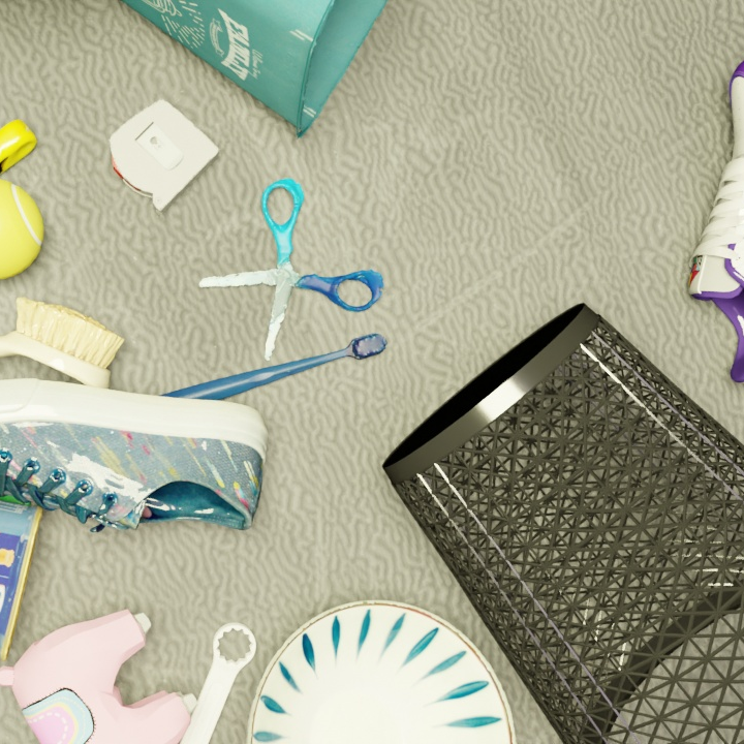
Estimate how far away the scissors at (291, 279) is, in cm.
66.1
